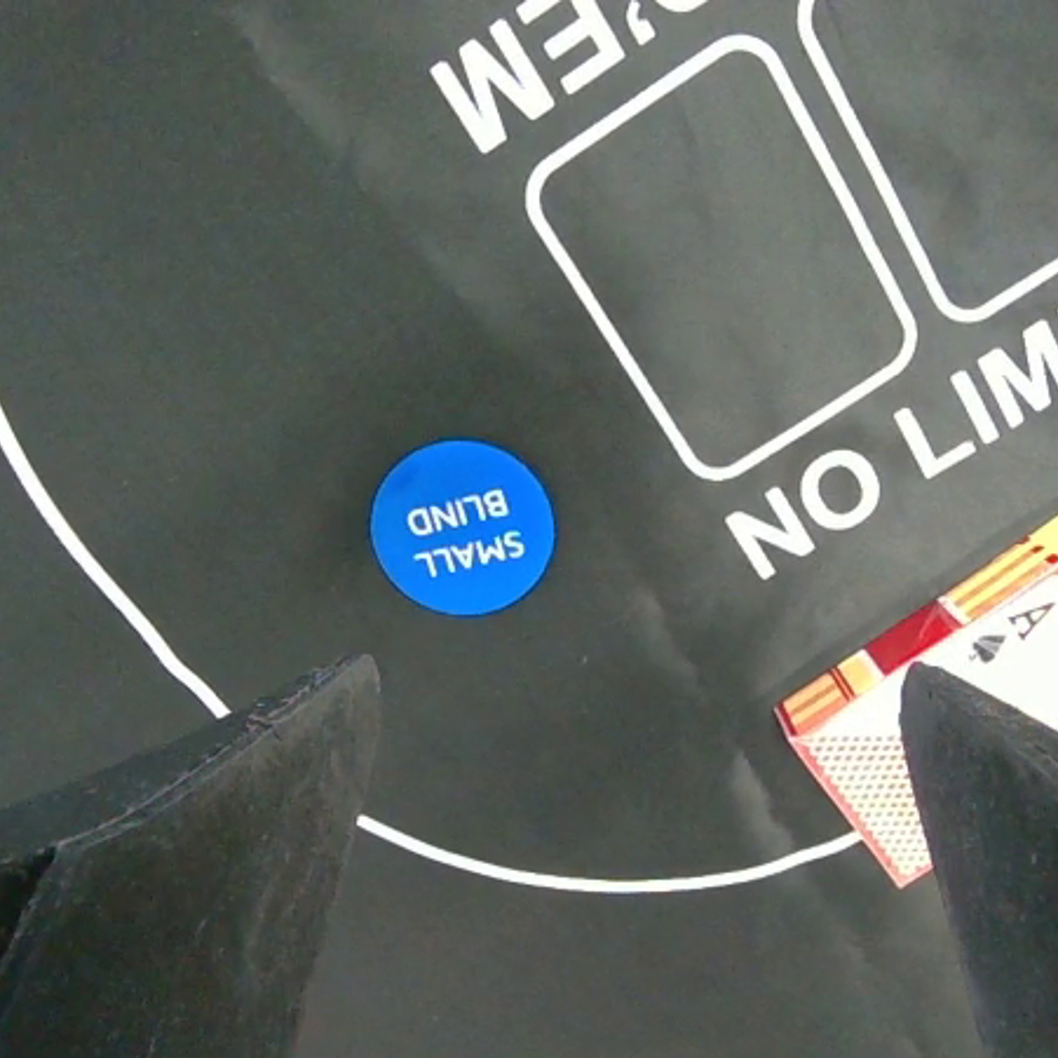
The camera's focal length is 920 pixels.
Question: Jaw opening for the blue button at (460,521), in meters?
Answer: Best guess: 0.049 m.

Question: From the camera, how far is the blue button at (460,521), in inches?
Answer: 9.8 in from the camera.

